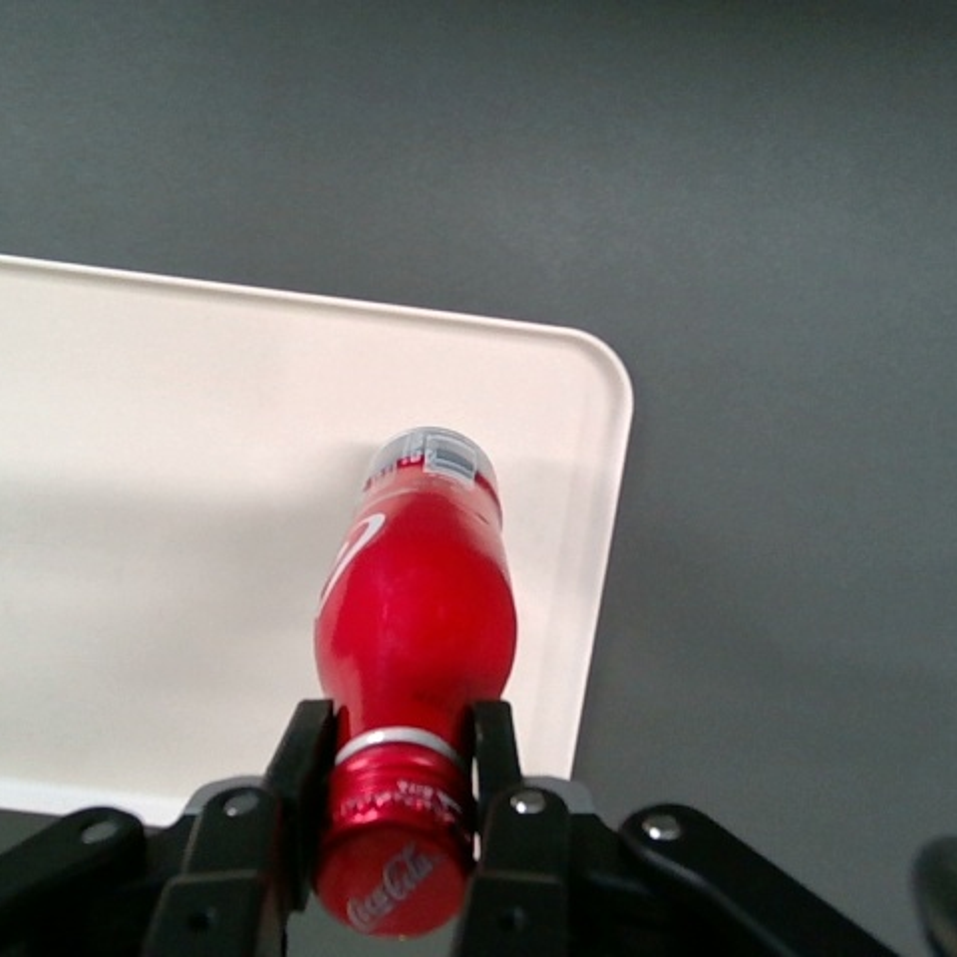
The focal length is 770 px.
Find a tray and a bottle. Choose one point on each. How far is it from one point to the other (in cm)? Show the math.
Tray: pixel (76, 477), depth ~ 36.0 cm
Bottle: pixel (417, 613), depth ~ 16.1 cm
Offset across the image ~ 16.9 cm
Depth offset = 36.0 - 16.1 = 19.9 cm
Distance = sqrt(offset across the image**2 + depth offset**2) = sqrt(16.9**2 + 19.9**2) = 26.1 cm
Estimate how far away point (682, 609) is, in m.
0.380
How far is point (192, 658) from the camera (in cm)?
37.7
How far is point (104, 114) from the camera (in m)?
0.334
